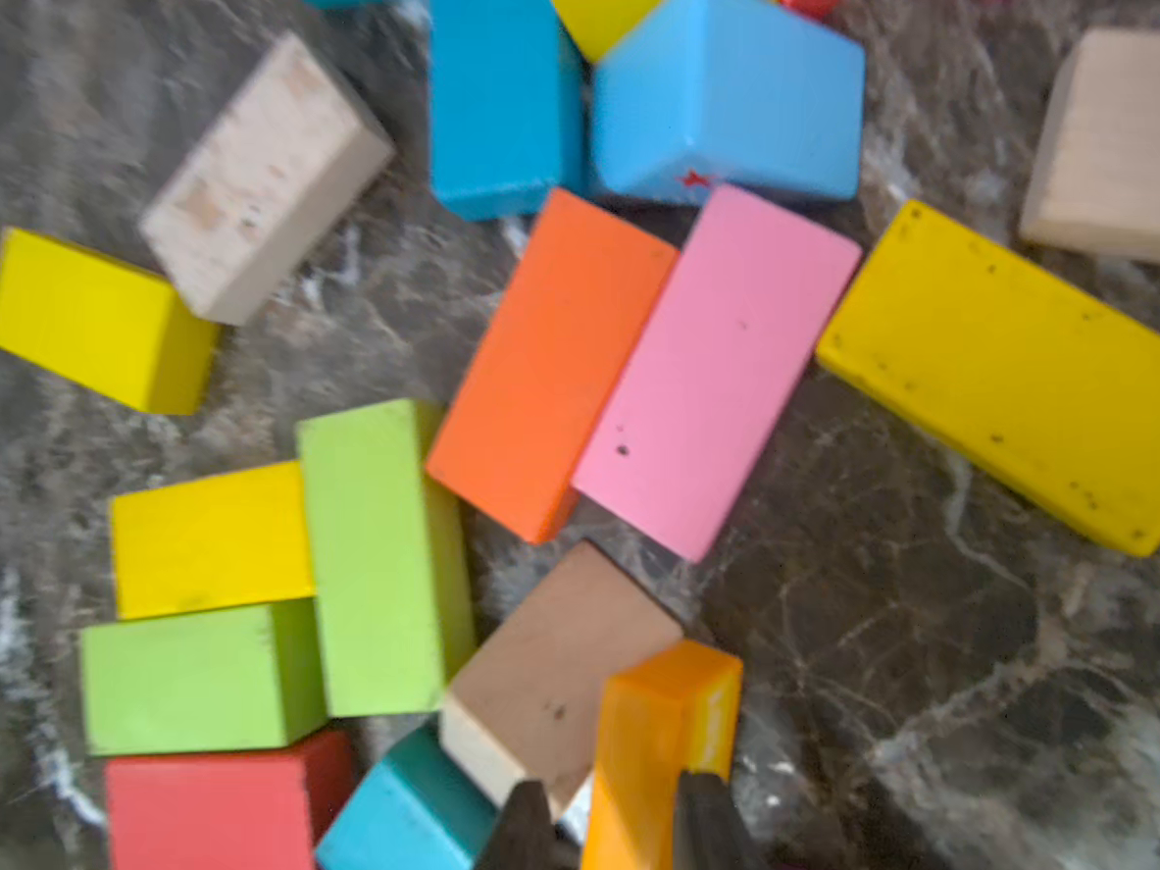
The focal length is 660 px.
longest dimension the orange block at column 594, row 270
A. 2.3 inches
B. 1.2 inches
-> A.
How far into the scene is the green brick at column 385, row 519, counting from the camera?
A. 2.5 inches
B. 1.2 inches
C. 0.5 inches
D. 5.5 inches
-> D.
What width must the gripper clear to close on the orange block at column 594, row 270?
A. 0.6 inches
B. 1.1 inches
-> B.
In the real world, how wide is the green brick at column 385, row 519?
-> 1.3 inches.
Please report the distance between the lens and the orange block at column 594, row 270.
A. 9.9 inches
B. 5.0 inches
-> B.
how far the orange block at column 594, row 270 from the blue brick at column 731, row 85
A. 3.0 inches
B. 1.5 inches
-> B.
